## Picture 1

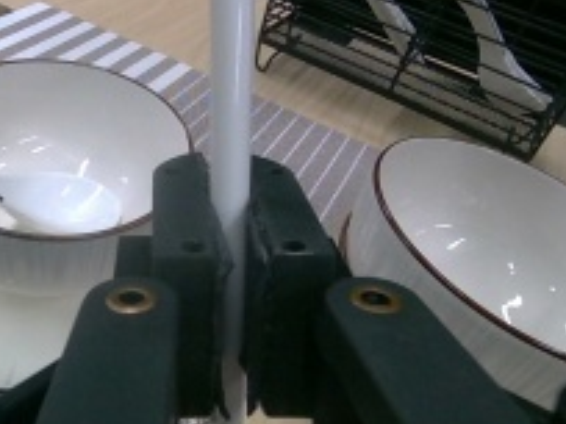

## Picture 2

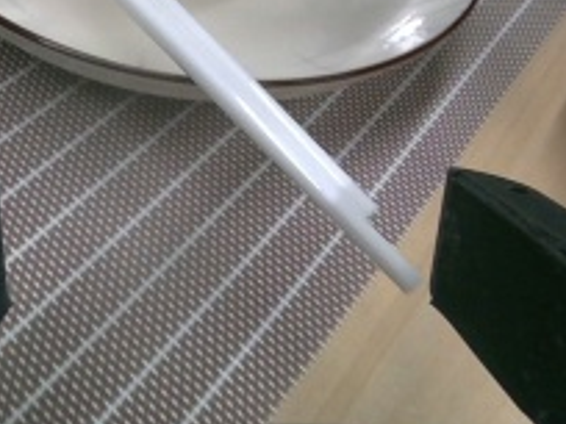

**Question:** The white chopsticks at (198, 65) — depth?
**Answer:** Approximately 4.6 in

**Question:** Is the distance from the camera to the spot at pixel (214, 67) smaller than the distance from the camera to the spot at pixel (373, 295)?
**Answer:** Yes

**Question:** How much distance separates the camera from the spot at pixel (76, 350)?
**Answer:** Approximately 4.8 in

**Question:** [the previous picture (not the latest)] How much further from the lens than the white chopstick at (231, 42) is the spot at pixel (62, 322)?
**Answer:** Approximately 6.4 in

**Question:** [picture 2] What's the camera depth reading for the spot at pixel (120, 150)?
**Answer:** Approximately 5.8 in

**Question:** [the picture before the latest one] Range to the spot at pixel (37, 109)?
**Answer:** Approximately 10.4 in

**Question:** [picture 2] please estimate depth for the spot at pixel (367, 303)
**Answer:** Approximately 6.0 in

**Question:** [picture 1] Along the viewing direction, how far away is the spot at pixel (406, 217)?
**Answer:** Approximately 10.9 in

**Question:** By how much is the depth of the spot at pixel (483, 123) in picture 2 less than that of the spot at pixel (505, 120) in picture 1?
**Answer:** 11.1 in

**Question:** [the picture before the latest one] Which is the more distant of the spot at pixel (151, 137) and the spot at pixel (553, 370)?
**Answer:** The spot at pixel (151, 137)

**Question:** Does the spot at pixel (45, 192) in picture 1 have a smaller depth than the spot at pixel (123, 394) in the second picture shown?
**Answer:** No

